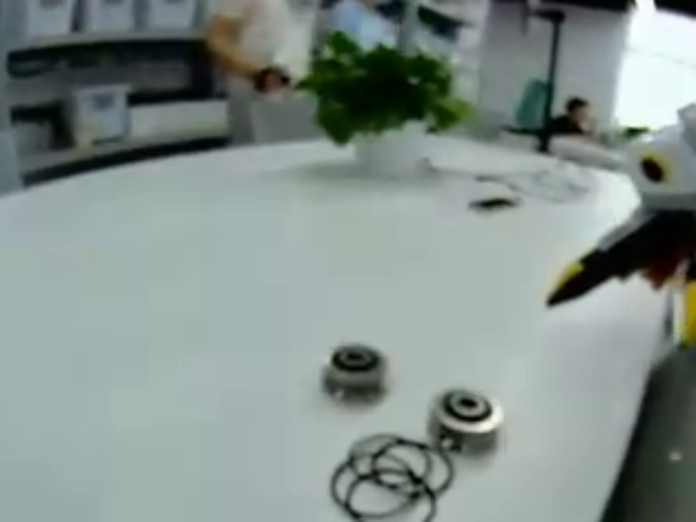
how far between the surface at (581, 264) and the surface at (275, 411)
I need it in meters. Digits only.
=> 0.28
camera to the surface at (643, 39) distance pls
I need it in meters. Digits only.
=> 4.03
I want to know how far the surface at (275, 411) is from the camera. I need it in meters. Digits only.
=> 0.27
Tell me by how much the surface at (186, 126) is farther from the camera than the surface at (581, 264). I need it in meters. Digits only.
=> 2.23
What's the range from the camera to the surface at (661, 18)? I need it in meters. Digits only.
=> 3.84
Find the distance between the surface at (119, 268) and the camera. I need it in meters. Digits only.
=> 0.47
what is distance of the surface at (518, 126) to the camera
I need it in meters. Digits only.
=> 2.10
